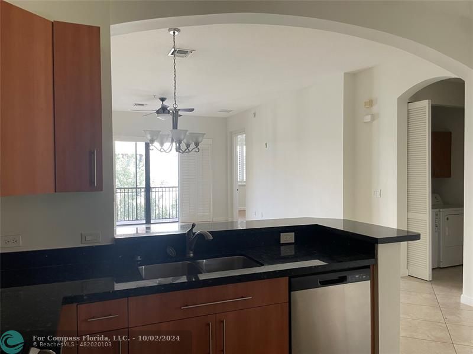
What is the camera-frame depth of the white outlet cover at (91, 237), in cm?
205.9
